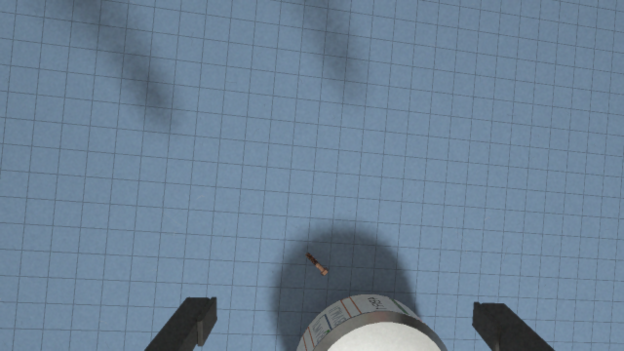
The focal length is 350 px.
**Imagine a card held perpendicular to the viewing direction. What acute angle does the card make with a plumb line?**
82 degrees.

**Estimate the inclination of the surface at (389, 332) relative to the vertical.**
90 degrees.

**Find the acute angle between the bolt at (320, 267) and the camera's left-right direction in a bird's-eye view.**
46 degrees.

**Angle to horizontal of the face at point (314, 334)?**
90 degrees.

